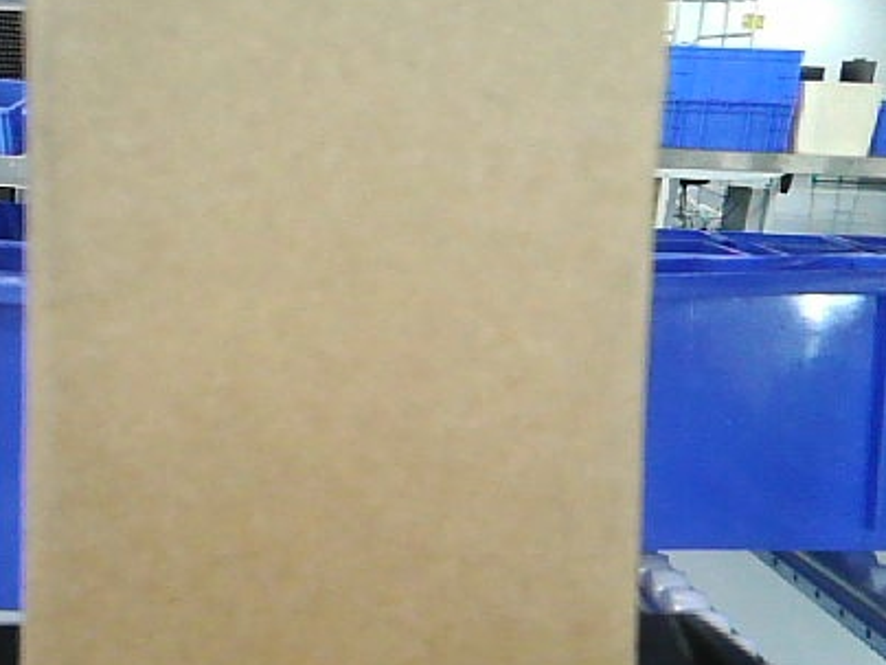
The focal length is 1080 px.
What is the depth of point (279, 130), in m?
0.082
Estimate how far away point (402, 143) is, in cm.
8.2
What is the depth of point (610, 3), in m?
0.081
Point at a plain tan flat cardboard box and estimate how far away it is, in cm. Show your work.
Location: (341, 404)
Edges: (27, 427), (643, 427)
Apparent size = 643 - 27 = 616 px
Actual size ≈ 4.8 cm
Depth = focal length · actual size / apparent size = 1080 · 4.8 / 616 = 8.4 cm
